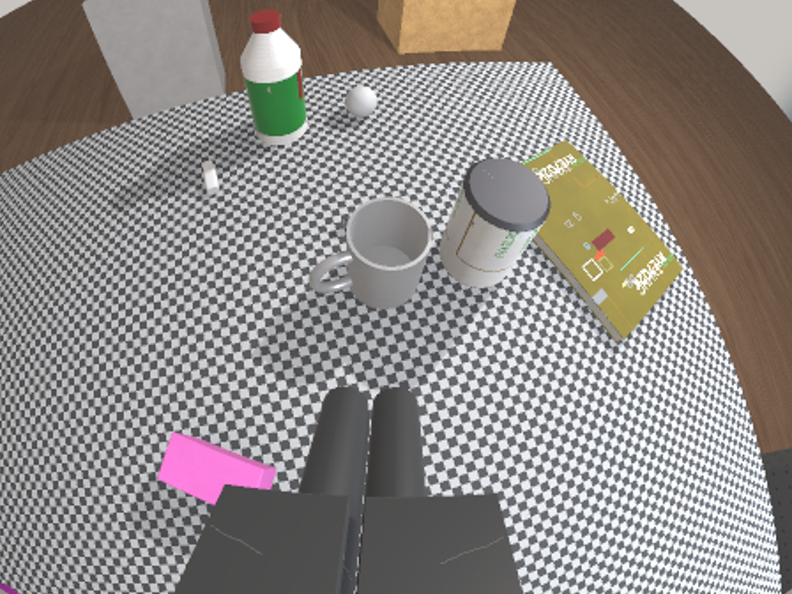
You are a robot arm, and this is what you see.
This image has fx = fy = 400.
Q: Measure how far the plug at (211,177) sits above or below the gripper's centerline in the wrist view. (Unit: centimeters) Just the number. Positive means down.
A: -5.7
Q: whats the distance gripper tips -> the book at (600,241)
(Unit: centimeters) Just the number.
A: 39.6
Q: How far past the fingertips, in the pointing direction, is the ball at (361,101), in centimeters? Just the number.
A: 39.7
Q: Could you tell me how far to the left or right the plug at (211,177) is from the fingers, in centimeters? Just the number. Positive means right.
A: -19.5
